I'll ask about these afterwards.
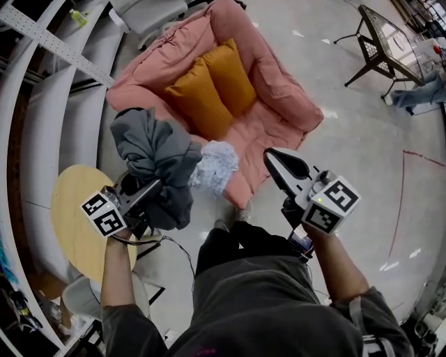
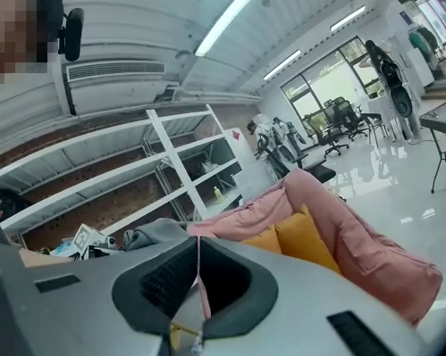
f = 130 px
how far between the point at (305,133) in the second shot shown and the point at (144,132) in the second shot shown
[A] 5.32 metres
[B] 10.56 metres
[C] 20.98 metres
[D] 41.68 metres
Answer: [A] 5.32 metres
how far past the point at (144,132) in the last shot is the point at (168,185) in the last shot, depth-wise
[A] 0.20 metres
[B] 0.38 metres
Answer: [B] 0.38 metres
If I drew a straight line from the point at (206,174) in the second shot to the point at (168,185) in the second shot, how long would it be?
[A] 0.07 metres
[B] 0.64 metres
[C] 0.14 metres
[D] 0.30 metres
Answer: [B] 0.64 metres
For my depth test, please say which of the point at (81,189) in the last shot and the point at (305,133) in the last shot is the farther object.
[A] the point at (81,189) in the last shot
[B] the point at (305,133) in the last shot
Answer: [B] the point at (305,133) in the last shot
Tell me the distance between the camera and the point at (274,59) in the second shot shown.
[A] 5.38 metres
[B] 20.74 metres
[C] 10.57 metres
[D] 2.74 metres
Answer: [D] 2.74 metres
